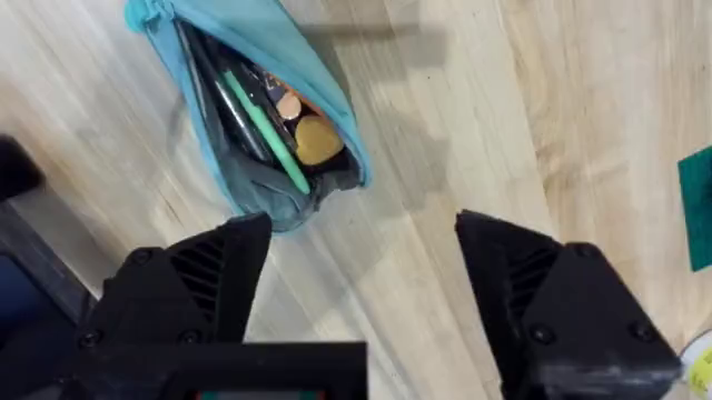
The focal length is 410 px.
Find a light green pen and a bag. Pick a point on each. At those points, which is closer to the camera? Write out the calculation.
Light green pen: at (256, 112), depth: about 30.2 cm
Bag: at (250, 26), depth: about 24.9 cm
Compare the depths: 24.9 < 30.2
Answer: bag
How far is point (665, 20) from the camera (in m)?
0.365
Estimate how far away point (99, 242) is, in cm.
37.3
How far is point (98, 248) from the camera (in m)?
0.375
